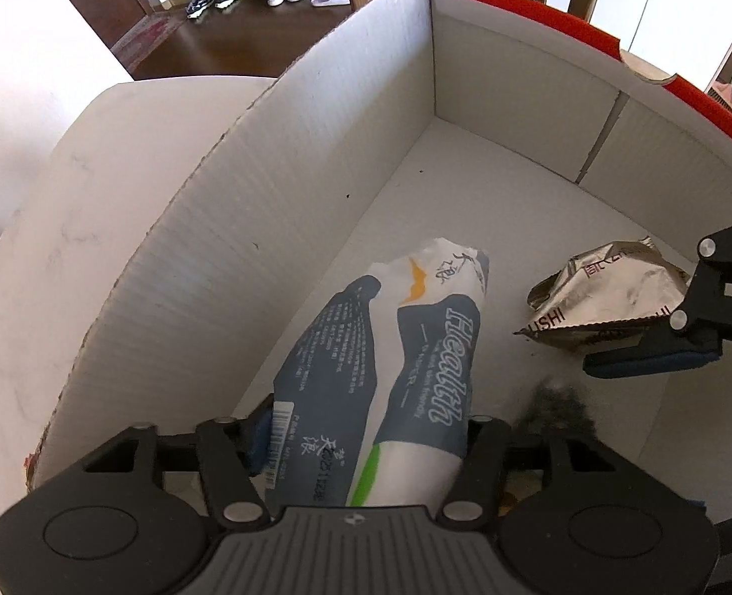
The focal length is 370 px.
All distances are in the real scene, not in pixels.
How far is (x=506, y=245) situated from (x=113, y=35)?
2.992 metres

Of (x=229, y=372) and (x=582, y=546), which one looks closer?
(x=582, y=546)

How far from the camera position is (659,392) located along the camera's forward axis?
0.143 meters

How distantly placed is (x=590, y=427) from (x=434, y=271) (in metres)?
0.112

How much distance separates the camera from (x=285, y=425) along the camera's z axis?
9.8 centimetres

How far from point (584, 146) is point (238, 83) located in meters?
0.260

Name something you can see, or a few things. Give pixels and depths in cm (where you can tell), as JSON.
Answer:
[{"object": "white table", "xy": [32, 259]}, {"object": "blue-and-white tissue pack", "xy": [398, 374], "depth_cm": 9.5}, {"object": "white cardboard box", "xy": [307, 144]}]

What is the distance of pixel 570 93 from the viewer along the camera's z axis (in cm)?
13.5

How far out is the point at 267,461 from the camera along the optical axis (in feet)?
0.316

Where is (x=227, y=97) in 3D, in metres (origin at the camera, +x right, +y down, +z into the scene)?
(-0.111, -0.164, 0.258)

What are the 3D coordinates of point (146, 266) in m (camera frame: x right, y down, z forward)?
(-0.068, -0.010, 0.103)

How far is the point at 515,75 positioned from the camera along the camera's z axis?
0.147 m

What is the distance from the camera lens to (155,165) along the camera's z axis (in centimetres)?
24.8

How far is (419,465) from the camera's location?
7.8cm

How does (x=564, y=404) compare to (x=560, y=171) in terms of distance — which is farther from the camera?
(x=560, y=171)

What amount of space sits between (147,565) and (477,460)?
68 millimetres

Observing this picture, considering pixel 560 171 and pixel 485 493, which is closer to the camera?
pixel 485 493

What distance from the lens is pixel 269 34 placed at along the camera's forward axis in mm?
1462
